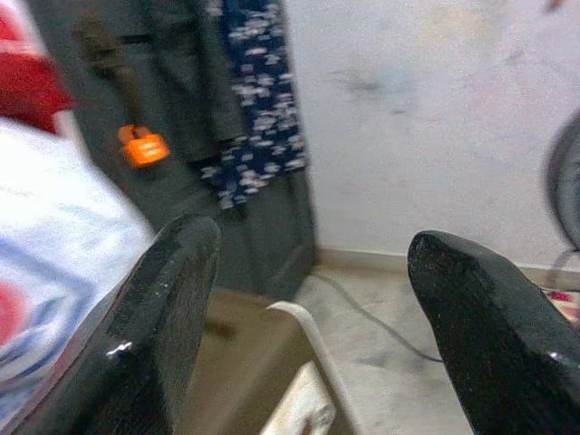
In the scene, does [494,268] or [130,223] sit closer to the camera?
[494,268]

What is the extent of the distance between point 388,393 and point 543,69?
36.63 inches

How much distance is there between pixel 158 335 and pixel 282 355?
19.2cm

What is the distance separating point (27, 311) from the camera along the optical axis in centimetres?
21.8

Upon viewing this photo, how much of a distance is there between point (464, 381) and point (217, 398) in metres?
0.166

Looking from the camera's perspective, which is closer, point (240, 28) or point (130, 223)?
point (130, 223)

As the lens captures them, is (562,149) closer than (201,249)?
No

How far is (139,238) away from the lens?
0.321 m

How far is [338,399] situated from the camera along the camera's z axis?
0.909 feet

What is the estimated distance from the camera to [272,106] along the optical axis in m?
1.005

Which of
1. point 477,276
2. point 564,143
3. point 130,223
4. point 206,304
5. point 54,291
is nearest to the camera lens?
point 477,276

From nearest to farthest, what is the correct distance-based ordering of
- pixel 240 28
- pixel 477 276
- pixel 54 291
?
pixel 477 276
pixel 54 291
pixel 240 28

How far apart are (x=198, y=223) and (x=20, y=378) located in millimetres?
206

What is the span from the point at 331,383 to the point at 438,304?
0.212 meters

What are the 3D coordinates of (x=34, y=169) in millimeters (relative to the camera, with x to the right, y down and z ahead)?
(-183, -34, 261)

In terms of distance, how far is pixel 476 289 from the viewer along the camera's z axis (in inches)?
2.76

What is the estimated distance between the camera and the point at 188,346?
0.261ft

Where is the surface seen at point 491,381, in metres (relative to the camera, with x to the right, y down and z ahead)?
(0.035, 0.029, 0.065)

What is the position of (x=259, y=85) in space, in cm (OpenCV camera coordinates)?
(-8.5, -33.6, 94.8)

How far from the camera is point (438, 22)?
1002 mm

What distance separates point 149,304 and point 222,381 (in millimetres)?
173

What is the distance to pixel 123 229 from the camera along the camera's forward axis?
0.306 m

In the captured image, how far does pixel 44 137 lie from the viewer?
11.74 inches
